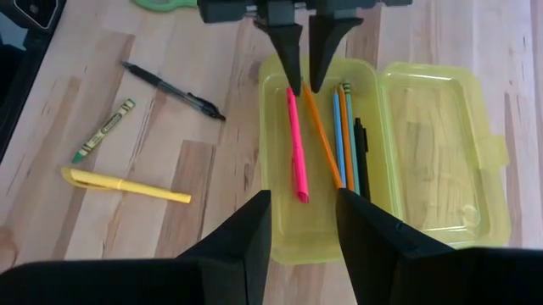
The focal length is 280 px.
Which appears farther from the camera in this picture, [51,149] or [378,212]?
[51,149]

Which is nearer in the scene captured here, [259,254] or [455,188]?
[259,254]

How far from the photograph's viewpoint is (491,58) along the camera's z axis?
0.374 metres

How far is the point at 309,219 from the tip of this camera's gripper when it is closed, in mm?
204

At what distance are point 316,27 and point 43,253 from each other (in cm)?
35.1

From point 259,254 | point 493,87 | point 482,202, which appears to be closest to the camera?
point 259,254

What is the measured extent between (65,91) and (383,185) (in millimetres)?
378

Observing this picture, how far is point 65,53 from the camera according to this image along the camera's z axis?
0.323 meters

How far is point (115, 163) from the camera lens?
0.988ft

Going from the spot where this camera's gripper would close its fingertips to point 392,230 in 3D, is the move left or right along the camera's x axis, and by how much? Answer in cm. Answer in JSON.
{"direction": "right", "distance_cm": 1.8}

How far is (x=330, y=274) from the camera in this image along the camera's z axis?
0.963 ft

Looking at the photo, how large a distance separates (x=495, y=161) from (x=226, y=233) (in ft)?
1.295

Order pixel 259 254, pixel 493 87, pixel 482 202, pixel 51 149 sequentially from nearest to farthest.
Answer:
pixel 259 254
pixel 51 149
pixel 482 202
pixel 493 87

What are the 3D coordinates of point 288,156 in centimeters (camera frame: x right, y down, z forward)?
(1.3, 0.5, 31.8)

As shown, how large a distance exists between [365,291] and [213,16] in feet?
0.643

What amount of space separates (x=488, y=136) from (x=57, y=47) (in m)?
0.542

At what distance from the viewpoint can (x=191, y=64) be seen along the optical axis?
334 millimetres

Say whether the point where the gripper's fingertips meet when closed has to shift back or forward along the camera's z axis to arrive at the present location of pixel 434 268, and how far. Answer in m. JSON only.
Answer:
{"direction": "back", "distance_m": 0.063}

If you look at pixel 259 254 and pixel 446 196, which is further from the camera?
pixel 446 196

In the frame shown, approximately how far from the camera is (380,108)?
1.037 ft

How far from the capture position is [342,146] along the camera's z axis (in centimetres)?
32.0

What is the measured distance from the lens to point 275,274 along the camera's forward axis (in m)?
0.289

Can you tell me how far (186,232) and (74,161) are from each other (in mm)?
145

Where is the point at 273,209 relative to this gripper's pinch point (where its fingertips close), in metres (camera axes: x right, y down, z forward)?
(-0.014, 0.045, 0.194)

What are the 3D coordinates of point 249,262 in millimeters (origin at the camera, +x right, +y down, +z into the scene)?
(-6, 26, 64)

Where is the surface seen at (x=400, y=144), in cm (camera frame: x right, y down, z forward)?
(15.1, -1.0, 33.5)

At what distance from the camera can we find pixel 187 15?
0.349 meters
